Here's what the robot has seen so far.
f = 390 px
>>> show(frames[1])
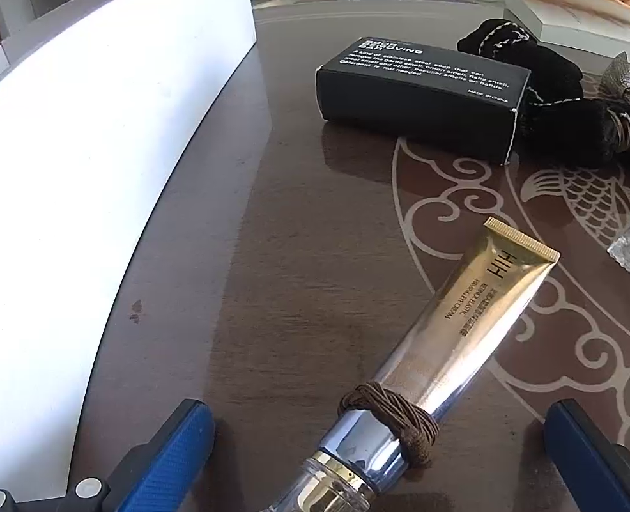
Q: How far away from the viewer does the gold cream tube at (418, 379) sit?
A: 9.7 centimeters.
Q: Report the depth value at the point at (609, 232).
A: 14.2 centimeters.
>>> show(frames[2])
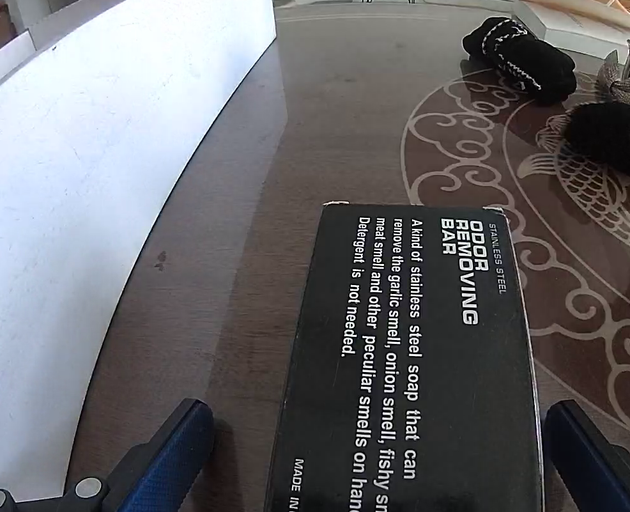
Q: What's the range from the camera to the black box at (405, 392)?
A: 8.1 centimeters.
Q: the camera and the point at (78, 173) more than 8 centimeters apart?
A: Yes.
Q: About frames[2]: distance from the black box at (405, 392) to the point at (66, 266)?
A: 11.9 centimeters.
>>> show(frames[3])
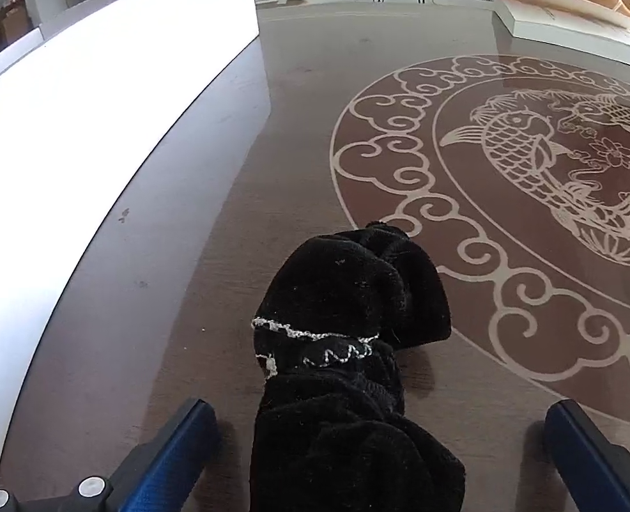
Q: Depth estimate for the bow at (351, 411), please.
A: 8.2 centimeters.
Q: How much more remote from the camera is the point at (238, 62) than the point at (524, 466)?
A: 23.3 centimeters.
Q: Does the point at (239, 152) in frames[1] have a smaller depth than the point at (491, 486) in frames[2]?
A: No.
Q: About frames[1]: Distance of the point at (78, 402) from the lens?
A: 12.1 centimeters.
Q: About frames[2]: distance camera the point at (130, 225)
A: 16.1 centimeters.
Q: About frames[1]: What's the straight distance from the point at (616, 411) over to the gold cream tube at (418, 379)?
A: 7.4 centimeters.
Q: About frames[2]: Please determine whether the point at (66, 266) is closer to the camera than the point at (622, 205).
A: Yes.
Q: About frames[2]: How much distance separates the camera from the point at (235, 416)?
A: 11.7 centimeters.
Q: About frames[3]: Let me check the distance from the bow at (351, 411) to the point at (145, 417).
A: 8.1 centimeters.
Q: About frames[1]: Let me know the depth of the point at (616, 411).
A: 9.5 centimeters.
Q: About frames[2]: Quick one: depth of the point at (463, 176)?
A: 17.8 centimeters.
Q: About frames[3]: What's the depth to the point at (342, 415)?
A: 7.9 centimeters.
